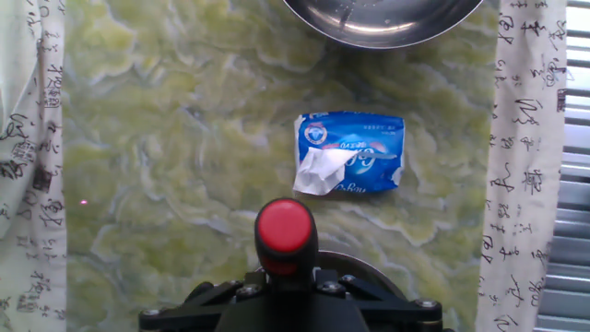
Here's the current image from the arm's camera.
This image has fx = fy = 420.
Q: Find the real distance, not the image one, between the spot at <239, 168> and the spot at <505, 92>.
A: 38.5 cm.
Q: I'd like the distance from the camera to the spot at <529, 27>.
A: 55.8 cm.
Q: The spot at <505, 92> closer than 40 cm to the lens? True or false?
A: False.
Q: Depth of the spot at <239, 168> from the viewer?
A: 60.9 cm.
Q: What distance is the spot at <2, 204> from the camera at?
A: 57.9 cm.
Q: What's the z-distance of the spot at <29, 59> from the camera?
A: 59.9 cm.
